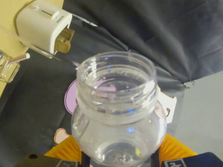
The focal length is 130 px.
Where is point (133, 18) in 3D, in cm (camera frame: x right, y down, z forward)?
(13.8, -49.4, 78.6)

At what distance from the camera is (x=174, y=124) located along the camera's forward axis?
1.142m

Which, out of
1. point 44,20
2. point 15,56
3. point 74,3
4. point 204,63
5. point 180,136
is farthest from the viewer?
point 180,136

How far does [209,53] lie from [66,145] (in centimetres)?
114.9

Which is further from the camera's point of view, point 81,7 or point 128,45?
point 128,45

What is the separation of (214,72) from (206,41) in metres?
0.473

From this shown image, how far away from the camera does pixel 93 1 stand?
2.386 feet

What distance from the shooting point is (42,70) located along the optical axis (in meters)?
0.745

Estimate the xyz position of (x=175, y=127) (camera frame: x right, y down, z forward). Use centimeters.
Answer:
(61.3, 51.3, 114.3)

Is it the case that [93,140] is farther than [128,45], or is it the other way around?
[128,45]

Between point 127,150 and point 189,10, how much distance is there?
861 mm

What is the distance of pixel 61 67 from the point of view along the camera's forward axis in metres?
0.809

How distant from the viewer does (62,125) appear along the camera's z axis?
2.302ft

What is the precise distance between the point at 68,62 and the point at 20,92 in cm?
38.4

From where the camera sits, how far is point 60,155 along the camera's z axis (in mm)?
90

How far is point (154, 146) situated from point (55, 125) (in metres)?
0.726

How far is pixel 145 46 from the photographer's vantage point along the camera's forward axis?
100.3 centimetres

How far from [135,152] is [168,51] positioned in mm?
1043

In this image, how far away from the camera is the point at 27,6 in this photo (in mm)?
303

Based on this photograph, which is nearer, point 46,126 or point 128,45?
point 46,126

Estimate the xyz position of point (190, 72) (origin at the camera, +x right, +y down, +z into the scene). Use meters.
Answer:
(0.759, -0.118, 1.123)

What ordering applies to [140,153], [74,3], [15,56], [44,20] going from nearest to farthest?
[140,153] → [44,20] → [15,56] → [74,3]

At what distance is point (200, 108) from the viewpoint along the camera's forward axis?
121.2cm
